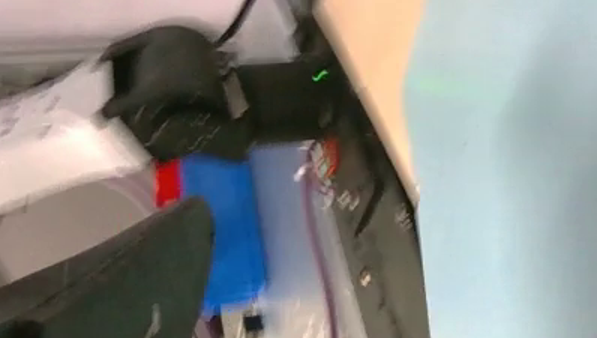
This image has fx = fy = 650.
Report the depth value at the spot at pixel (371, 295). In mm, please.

about 442 mm

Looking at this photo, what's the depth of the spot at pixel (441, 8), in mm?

about 294 mm

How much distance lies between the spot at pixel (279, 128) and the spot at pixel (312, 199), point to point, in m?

about 0.13 m

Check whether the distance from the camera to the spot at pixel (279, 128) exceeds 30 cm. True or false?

true

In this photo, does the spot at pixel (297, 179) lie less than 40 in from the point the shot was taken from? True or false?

true

